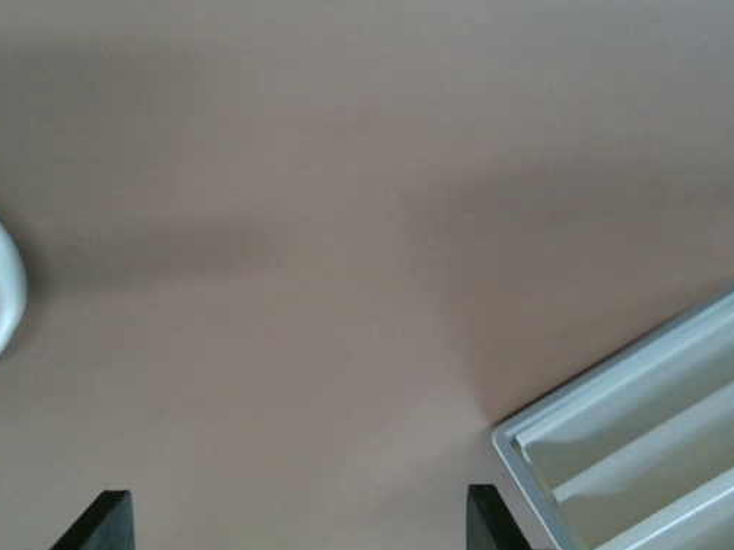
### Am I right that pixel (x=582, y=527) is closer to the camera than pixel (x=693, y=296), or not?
Yes

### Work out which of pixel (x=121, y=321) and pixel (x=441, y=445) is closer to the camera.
pixel (x=121, y=321)

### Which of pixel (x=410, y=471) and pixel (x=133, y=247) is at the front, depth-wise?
pixel (x=133, y=247)

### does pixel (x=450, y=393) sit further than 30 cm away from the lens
Yes

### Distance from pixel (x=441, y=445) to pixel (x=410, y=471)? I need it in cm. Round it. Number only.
4

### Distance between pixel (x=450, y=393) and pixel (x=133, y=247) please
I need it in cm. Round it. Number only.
29

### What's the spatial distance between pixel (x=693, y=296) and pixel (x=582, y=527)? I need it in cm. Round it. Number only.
23

